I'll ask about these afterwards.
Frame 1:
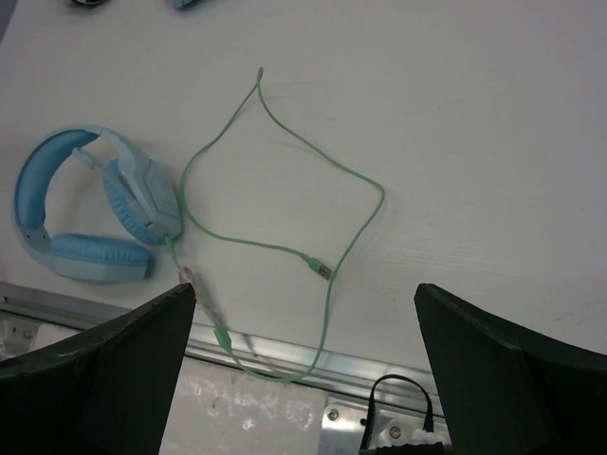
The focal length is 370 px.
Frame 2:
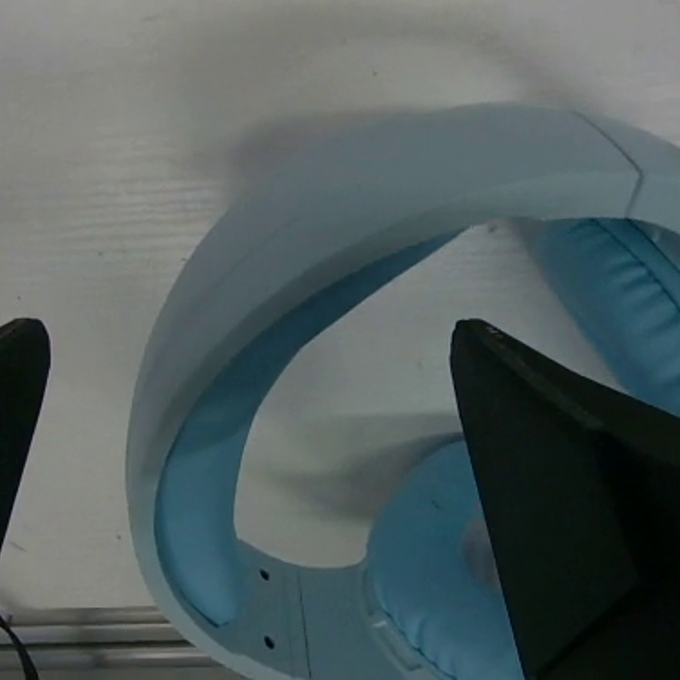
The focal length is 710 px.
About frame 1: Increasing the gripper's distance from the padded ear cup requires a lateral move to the right.
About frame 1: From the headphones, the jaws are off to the right as seen in the photo.
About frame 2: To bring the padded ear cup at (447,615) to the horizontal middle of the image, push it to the left.
